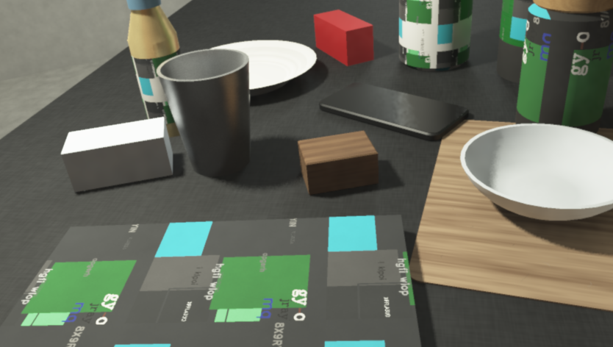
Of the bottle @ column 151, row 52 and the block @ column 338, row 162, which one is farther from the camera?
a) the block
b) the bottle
b
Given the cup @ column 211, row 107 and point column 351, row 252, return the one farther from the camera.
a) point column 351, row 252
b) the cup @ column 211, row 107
b
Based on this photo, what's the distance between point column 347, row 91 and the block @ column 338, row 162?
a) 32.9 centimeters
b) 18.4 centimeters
b
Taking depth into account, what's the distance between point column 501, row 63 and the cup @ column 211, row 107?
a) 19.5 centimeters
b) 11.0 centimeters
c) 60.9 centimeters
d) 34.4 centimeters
d
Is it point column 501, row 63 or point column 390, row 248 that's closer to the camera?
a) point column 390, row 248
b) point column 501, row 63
a
